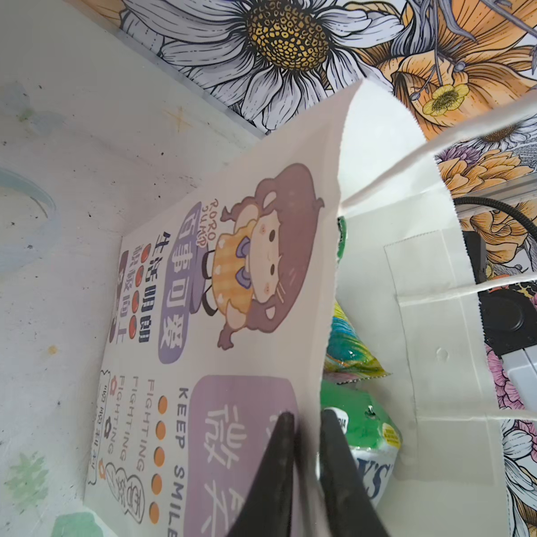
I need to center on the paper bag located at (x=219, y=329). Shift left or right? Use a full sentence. From the hand's current position, the paper bag located at (x=219, y=329) is to the left.
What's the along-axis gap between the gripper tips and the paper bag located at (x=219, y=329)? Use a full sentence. Along the gripper's pointing direction, the paper bag located at (x=219, y=329) lies ahead of the fingertips by 4.4 cm.
